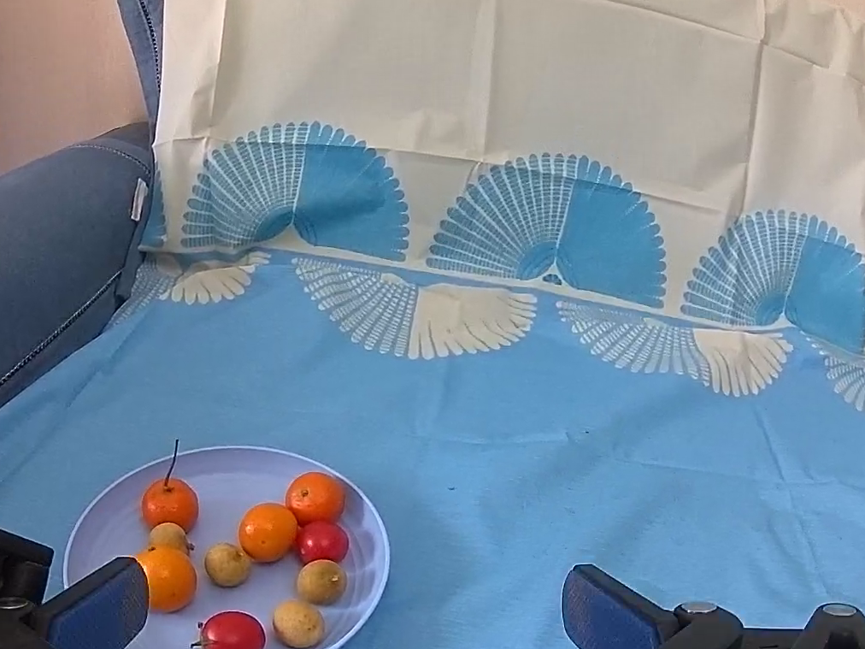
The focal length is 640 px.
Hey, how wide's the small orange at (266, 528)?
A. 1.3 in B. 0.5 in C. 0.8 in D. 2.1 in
A. 1.3 in
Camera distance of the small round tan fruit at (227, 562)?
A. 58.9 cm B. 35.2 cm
B. 35.2 cm
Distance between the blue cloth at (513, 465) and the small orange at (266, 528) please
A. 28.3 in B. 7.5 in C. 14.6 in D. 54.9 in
B. 7.5 in
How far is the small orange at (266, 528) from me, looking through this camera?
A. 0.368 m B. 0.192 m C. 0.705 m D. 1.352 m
A. 0.368 m
